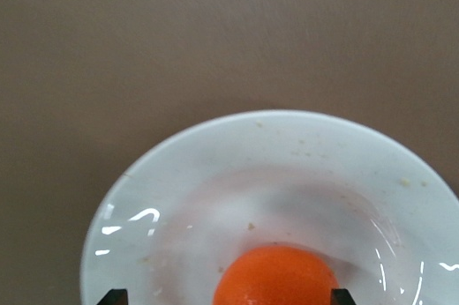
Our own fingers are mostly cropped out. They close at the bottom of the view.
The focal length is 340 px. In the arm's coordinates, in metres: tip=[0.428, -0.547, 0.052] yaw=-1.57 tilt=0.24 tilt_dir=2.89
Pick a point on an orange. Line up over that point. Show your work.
Orange: at (271, 297)
Where the gripper would land: (232, 283)
Offset right in the picture ≈ 0.020 m
Offset up in the picture ≈ -0.001 m
Picture right, in the arm's axes = (cos(yaw), sin(yaw)) = (cos(-1.57), sin(-1.57)) = (0.001, -1.000)
Picture up, in the arm's axes = (-sin(yaw), cos(yaw)) = (1.000, 0.001)
Move = offset right × picture right + offset up × picture up = 0.020 × (0.001, -1.000) + (-0.001) × (1.000, 0.001) = (-0.001, -0.020) m
Target = tip + move = (0.428, -0.547) + (-0.001, -0.020) = (0.427, -0.567) m
Length of the move = √((-0.001)² + (-0.020)²) = 0.02002 m
Lined up to begin with (within 0.02 m)? 0.02002 ≥ 0.02, so no
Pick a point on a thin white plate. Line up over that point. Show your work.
Thin white plate: at (318, 182)
Where the gripper would land: (232, 283)
Offset right in the picture ≈ 0.046 m
Offset up in the picture ≈ 0.040 m
Picture right, in the arm's axes = (cos(yaw), sin(yaw)) = (cos(-1.57), sin(-1.57)) = (0.001, -1.000)
Picture up, in the arm's axes = (-sin(yaw), cos(yaw)) = (1.000, 0.001)
Move = offset right × picture right + offset up × picture up = 0.046 × (0.001, -1.000) + 0.040 × (1.000, 0.001) = (0.040, -0.046) m
Target = tip + move = (0.428, -0.547) + (0.040, -0.046) = (0.468, -0.593) m
Length of the move = √(0.040² + (-0.046)²) = 0.061 m
Lined up to begin with (within 0.02 m)? 0.061 ≥ 0.02, so no
